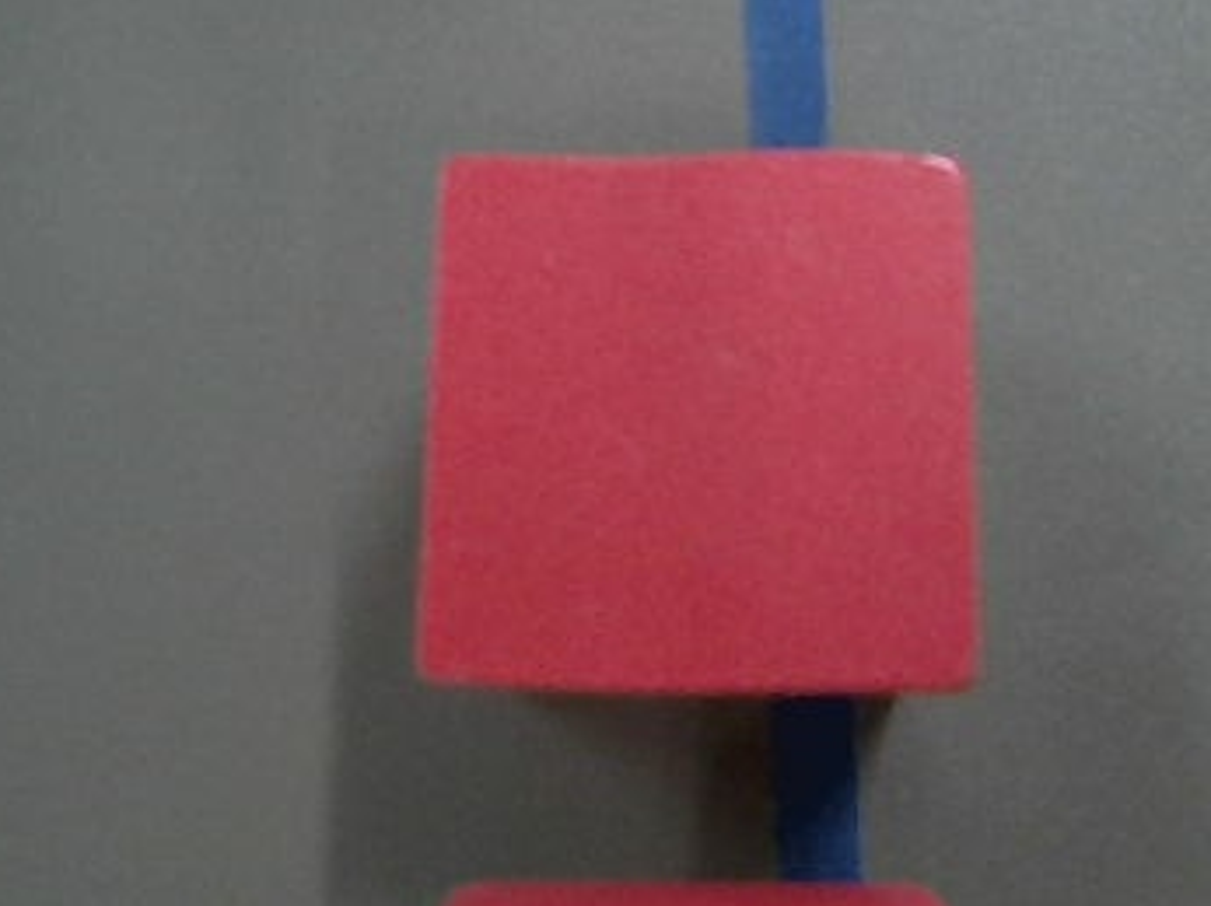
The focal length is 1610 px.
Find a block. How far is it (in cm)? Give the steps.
Location: (701, 407)
Edges: (432, 423), (971, 423)
Span in the image = 971 - 432 = 539 px
True span ~ 5.0 cm
Depth = focal length * true span / span in the image = 1610 * 5.0 / 539 = 14.9 cm
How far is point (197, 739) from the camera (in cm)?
19.7
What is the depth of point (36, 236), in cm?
20.9
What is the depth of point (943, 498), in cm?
14.7
